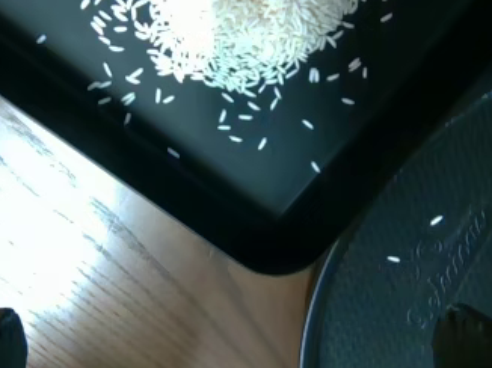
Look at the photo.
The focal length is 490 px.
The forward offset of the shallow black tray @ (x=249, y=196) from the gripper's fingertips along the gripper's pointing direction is 14.4 centimetres.
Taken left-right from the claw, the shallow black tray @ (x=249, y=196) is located 1.0 centimetres to the right.
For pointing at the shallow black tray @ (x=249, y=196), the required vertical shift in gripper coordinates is down.
